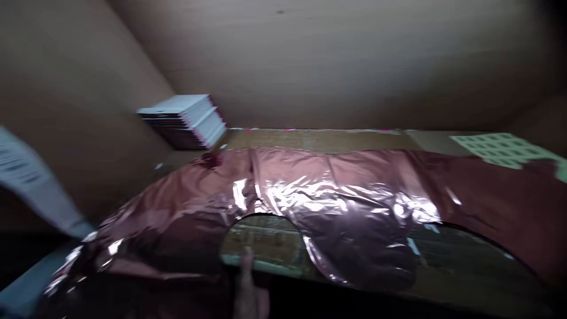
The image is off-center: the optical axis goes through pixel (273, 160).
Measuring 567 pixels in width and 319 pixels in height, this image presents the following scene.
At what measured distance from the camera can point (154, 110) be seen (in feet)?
1.378

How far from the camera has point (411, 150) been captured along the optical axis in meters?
0.445

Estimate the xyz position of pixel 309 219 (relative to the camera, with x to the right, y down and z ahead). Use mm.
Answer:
(78, 171, 305)

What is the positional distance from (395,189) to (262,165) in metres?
0.359

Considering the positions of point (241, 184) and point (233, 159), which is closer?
point (241, 184)

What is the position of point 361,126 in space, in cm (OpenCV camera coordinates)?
(41.0, -21.3, 65.7)

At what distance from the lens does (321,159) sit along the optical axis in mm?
444

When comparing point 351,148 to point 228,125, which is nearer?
point 351,148

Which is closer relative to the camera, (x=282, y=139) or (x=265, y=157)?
(x=265, y=157)

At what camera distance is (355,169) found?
40.3 centimetres

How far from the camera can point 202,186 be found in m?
0.401

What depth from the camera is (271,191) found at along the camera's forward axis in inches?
14.38

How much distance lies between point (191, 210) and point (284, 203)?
0.230m

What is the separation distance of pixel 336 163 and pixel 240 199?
12.18 inches

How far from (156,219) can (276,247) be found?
29.7cm

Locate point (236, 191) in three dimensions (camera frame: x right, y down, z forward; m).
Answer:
(-0.100, 0.111, 0.377)

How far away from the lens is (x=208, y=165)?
465 millimetres

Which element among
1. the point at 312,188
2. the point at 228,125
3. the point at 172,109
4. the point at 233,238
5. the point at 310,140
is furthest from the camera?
the point at 228,125

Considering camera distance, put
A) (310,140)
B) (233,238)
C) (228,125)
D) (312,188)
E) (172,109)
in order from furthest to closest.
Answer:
(228,125)
(310,140)
(172,109)
(312,188)
(233,238)

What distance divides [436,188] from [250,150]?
0.528 meters

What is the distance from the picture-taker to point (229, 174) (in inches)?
16.81

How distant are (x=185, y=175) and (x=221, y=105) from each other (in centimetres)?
39.4

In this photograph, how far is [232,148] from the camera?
0.532 m
